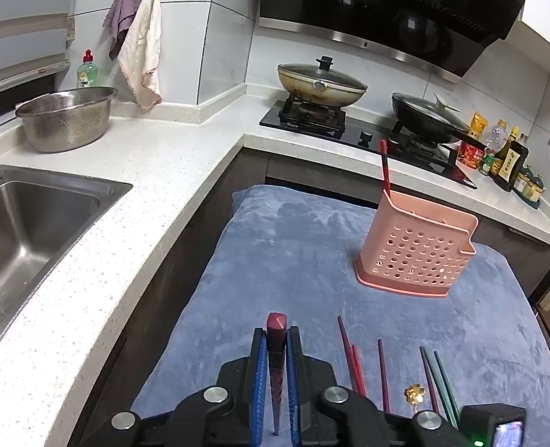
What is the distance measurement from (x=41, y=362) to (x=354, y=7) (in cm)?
129.7

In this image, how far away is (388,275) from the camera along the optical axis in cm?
45.0

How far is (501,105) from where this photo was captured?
1.088 metres

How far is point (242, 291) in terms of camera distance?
41.3cm

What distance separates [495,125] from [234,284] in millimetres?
1431

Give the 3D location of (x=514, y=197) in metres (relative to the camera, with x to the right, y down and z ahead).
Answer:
(1.018, -0.144, 0.992)

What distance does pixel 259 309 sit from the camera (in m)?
0.392

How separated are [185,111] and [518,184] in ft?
4.607

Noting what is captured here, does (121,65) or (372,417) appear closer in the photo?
(372,417)

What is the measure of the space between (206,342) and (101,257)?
16.9 centimetres

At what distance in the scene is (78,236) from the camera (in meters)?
0.348

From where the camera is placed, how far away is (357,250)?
1.766 ft

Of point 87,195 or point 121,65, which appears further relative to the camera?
point 121,65

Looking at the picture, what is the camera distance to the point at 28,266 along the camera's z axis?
51.3 cm

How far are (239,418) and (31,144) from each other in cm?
77.7

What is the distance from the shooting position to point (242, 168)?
85.9 centimetres

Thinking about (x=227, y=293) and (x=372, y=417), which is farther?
(x=227, y=293)

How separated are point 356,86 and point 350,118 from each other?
30.8 centimetres

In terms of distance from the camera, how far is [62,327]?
0.235m

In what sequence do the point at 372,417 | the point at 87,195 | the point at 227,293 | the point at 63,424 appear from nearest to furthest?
the point at 372,417 → the point at 63,424 → the point at 227,293 → the point at 87,195

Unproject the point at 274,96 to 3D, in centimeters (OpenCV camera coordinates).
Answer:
(-0.1, -57.2, 127.5)

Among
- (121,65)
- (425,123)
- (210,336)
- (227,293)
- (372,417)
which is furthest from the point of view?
(425,123)

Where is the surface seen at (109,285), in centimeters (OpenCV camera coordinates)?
(-18.4, 6.4, 29.6)
